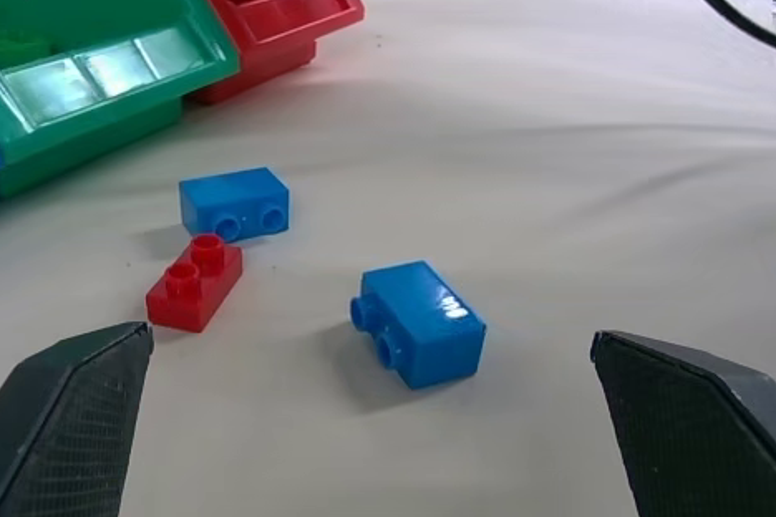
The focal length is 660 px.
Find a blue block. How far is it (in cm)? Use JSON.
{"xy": [426, 332], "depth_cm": 15.8}
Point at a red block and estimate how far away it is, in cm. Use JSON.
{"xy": [184, 299], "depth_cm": 17.6}
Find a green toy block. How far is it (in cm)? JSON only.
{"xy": [73, 67], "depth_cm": 22.2}
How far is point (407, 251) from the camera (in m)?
0.216
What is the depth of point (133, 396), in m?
0.093
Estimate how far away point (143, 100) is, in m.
0.241
